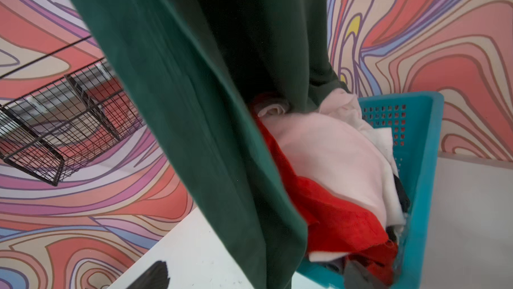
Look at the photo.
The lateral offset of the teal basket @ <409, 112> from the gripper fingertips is two hundred ninety-three millimetres to the right.
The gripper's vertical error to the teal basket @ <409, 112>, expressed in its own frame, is nine millimetres up.
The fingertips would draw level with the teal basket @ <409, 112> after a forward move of two hundred eighty-seven millimetres.
